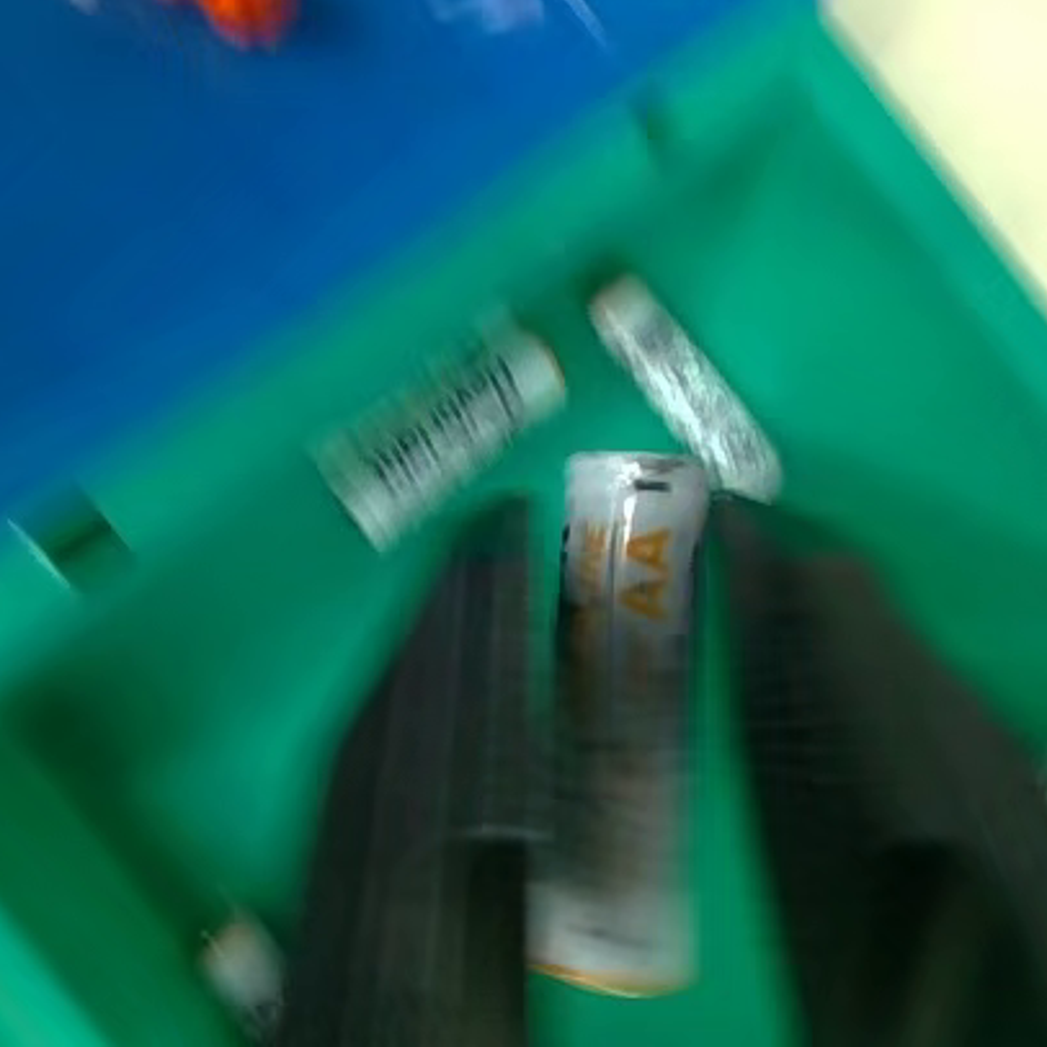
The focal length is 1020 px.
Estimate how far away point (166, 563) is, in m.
0.109
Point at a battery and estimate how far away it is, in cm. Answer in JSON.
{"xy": [620, 718], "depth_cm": 9.4}
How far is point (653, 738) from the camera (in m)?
0.094
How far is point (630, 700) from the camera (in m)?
0.094
